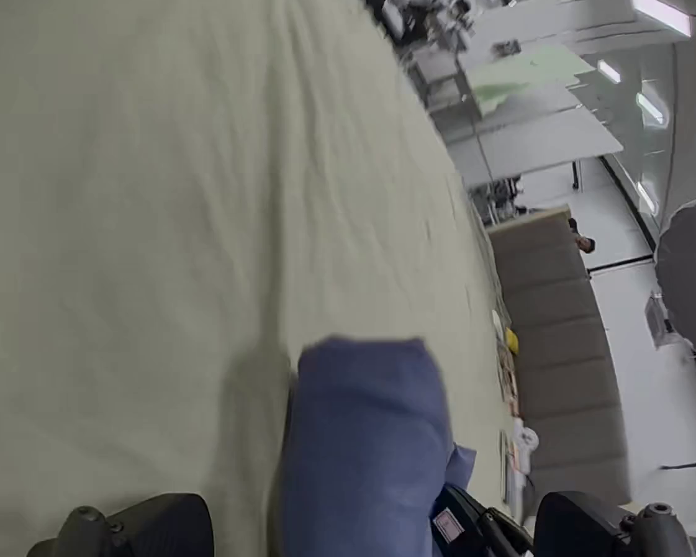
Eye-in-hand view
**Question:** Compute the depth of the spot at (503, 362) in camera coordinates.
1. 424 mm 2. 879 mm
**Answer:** 2.

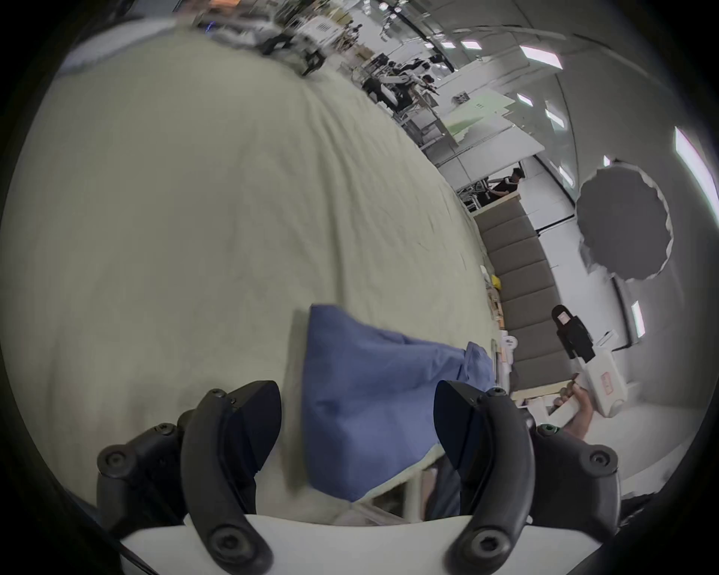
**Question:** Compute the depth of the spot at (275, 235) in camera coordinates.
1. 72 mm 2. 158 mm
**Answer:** 2.

